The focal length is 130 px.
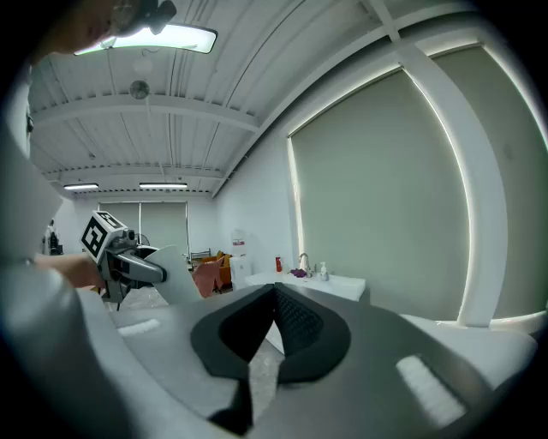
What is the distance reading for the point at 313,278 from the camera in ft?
3.799

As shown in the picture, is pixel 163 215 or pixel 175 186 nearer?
pixel 175 186

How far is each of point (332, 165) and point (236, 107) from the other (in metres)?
1.527

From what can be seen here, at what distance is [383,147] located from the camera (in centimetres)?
79.2

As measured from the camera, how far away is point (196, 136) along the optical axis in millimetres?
1826

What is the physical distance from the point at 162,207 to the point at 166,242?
4.491 ft

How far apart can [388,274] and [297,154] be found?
162.6 centimetres

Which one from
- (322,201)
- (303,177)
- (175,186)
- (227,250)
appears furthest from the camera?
(227,250)

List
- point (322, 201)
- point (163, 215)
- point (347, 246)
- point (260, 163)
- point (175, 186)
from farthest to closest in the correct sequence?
point (163, 215)
point (175, 186)
point (260, 163)
point (322, 201)
point (347, 246)

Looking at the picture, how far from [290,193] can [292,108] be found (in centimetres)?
113.1

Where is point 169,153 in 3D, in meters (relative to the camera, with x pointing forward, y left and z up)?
(2.052, 2.121, 1.335)

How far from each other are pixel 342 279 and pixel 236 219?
2474 millimetres

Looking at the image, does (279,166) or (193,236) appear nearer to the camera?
(279,166)

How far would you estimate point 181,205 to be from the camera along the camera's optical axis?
4507 millimetres

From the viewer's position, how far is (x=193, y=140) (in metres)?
1.890

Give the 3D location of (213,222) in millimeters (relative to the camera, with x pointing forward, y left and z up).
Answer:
(4927, 2429, -125)

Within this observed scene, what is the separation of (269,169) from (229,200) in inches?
77.60

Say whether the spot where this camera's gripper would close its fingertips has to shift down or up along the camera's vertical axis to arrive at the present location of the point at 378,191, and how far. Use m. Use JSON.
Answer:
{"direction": "up", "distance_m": 0.278}

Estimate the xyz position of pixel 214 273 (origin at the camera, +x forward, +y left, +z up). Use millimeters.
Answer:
(2006, 1018, -933)

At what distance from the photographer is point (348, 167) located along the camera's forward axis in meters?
1.064

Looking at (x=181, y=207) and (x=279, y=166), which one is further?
(x=181, y=207)

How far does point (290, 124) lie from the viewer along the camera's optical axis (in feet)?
4.729

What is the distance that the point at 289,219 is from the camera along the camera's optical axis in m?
1.492

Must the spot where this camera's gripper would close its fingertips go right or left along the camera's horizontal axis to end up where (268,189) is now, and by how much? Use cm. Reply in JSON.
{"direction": "left", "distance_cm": 7.4}

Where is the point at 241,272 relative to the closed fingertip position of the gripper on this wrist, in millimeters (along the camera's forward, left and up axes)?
(1980, 542, -849)

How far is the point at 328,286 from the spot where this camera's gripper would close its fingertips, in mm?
1092

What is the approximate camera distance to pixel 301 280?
3.815 feet
